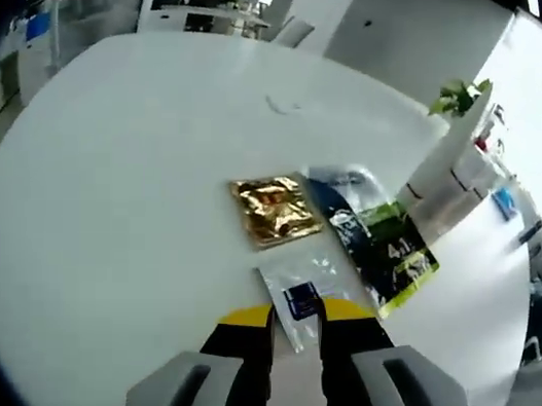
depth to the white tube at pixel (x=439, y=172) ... 16.1 centimetres
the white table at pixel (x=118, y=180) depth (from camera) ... 14.3 centimetres
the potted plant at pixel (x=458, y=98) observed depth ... 57.7 centimetres
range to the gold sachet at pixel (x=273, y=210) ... 16.9 centimetres
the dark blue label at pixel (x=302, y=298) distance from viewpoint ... 13.1 centimetres
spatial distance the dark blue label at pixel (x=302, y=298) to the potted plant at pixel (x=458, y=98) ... 100.6 centimetres
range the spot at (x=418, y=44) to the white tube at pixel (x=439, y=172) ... 281.8 centimetres
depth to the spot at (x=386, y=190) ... 23.5 centimetres
